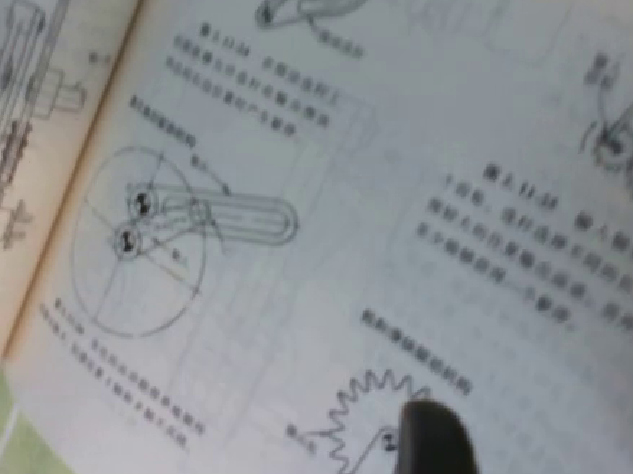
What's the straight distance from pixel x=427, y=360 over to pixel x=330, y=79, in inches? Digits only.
2

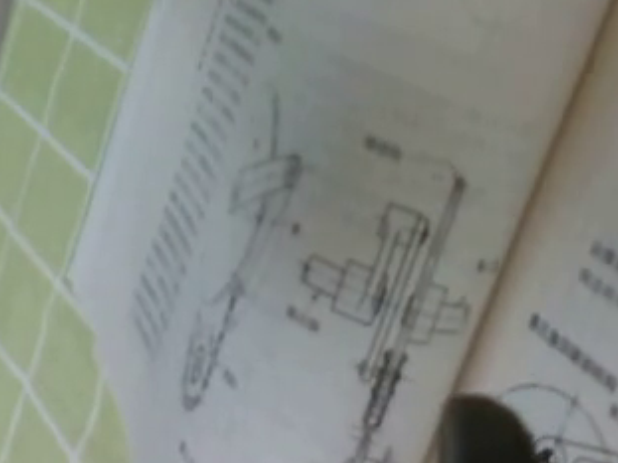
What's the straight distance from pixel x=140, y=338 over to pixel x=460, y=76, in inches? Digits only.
6

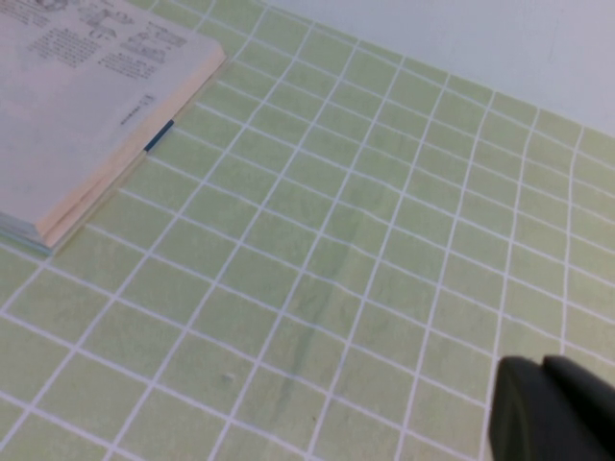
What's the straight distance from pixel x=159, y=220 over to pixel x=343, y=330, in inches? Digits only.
6

